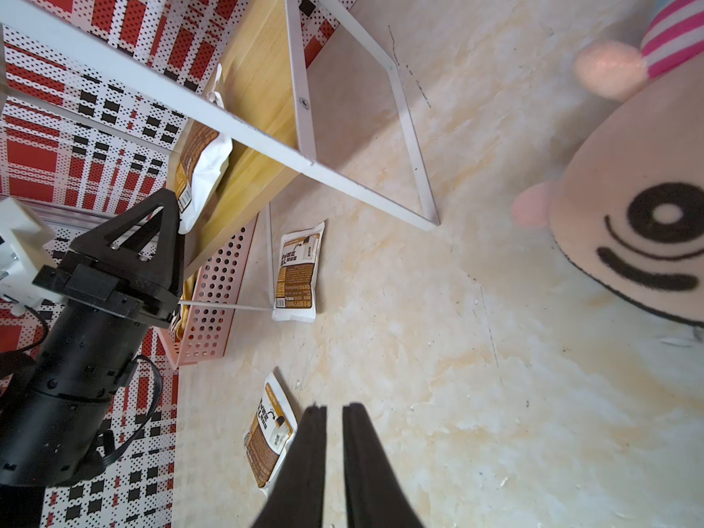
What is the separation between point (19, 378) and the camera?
18.3 cm

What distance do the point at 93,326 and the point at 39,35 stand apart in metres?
0.18

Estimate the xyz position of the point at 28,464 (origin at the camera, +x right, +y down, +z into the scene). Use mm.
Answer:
(-206, 119, 174)

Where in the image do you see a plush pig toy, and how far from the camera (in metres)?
(659, 205), 0.121 metres

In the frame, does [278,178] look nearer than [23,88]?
Yes

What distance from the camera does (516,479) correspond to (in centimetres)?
21.5

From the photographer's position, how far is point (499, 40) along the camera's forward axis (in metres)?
0.27

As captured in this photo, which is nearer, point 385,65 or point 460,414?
point 460,414

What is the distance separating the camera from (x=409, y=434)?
0.27 metres

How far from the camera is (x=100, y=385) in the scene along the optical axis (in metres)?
0.20

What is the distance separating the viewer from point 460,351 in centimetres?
25.3

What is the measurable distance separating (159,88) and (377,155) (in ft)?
0.88

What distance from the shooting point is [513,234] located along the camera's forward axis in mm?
239

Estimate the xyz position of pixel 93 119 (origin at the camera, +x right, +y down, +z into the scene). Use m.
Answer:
(-0.493, -0.256, 0.521)

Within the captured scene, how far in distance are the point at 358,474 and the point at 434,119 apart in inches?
12.25

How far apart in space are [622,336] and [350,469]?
0.20 metres

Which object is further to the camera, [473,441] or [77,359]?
[473,441]

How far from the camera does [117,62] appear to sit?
10.4 centimetres
